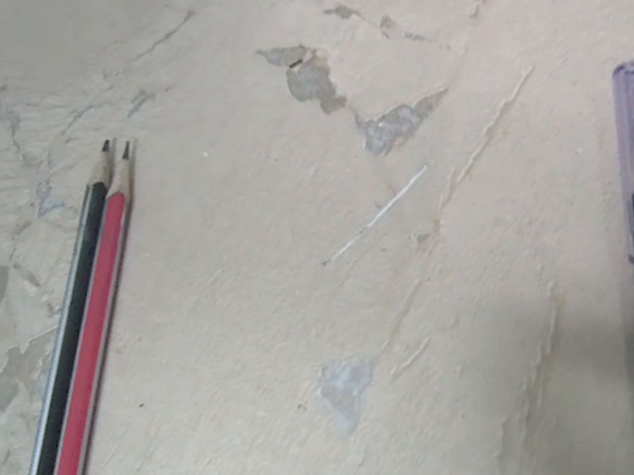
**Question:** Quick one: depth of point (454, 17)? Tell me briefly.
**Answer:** Point (454, 17) sits about 18.7 cm away.

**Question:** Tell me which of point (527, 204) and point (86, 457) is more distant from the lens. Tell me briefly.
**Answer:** The farther one is point (86, 457).

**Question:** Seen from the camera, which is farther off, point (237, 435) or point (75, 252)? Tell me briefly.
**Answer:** Point (75, 252), by depth.

